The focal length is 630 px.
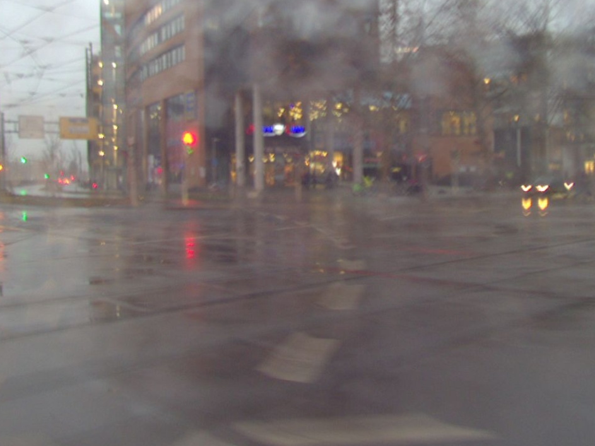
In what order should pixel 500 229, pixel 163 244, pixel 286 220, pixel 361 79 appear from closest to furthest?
pixel 163 244, pixel 500 229, pixel 286 220, pixel 361 79

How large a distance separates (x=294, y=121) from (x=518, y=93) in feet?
83.8

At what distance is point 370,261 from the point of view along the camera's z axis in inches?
408

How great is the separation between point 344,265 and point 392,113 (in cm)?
3535

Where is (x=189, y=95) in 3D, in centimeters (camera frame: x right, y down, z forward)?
(-1119, -1287, 6442)

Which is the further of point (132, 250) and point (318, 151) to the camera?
point (318, 151)

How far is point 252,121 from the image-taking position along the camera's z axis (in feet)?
218

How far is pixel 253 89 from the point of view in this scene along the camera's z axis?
55608 mm

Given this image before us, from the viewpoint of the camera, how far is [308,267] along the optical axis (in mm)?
9957

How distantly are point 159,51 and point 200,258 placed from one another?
214 ft

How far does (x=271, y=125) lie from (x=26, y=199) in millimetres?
29707

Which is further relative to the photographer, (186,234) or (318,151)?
(318,151)

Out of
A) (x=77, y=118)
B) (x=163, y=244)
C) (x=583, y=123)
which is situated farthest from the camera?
(x=583, y=123)

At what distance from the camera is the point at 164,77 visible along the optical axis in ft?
232

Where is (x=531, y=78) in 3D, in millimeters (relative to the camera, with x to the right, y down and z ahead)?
(17607, -10595, 47070)

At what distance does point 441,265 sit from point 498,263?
1.06m

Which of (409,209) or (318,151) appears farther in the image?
(318,151)

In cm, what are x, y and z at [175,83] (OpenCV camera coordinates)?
(-1341, -1487, 6793)

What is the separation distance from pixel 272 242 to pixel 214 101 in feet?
184

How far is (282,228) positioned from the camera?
1726cm

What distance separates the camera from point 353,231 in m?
15.9

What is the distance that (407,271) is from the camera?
29.9 feet

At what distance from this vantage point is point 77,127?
201 ft
